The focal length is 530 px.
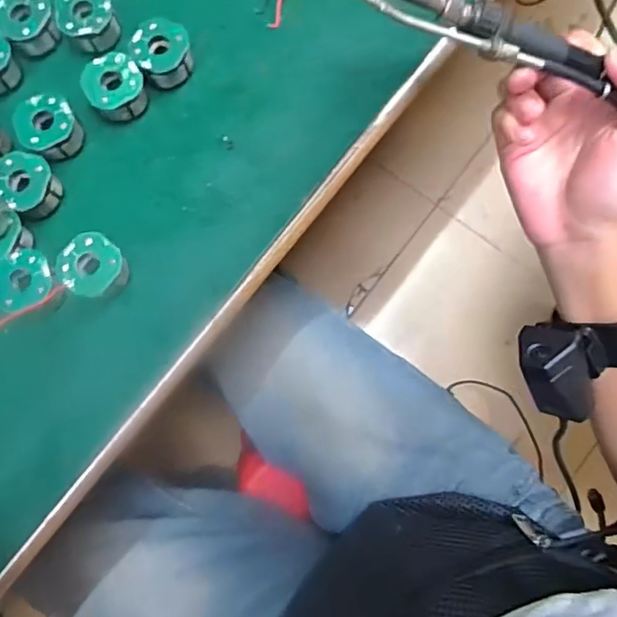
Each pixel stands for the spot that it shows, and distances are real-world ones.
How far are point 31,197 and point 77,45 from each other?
10.3 centimetres

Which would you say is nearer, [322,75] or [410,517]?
[322,75]

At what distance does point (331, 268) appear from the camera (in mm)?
1293

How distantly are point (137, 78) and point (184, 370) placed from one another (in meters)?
0.158

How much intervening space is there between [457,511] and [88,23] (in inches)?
16.71

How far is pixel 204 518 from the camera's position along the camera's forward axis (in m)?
0.491

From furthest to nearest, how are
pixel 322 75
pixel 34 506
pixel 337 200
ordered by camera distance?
1. pixel 337 200
2. pixel 322 75
3. pixel 34 506

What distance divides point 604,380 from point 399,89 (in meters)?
0.229

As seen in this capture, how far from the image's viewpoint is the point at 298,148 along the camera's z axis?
294 mm

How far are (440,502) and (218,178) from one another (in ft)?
1.032

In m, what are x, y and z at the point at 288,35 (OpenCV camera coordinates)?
(-0.011, -0.159, 0.307)

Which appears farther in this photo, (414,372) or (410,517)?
(414,372)

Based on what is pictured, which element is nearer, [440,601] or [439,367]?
[440,601]

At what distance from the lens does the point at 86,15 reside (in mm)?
295

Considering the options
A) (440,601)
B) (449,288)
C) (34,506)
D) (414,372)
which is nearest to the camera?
(34,506)

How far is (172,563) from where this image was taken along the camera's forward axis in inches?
18.12

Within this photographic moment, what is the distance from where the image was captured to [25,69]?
1.011ft

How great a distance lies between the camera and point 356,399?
47.3 cm

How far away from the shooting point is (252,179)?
29.2 centimetres

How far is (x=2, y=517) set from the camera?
0.864 ft

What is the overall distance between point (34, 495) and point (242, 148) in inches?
8.37

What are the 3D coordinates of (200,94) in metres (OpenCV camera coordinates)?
(-0.062, -0.123, 0.303)

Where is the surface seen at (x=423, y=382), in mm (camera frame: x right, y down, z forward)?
(105, 67, 485)
